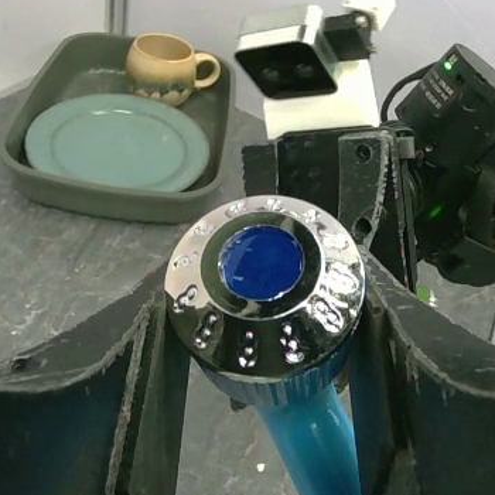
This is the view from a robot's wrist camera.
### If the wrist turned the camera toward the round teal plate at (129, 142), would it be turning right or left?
left

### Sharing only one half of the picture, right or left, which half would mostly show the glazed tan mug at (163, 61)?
left

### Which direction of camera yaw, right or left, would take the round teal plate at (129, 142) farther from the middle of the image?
right

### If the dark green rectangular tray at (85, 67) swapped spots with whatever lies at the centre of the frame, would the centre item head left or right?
left

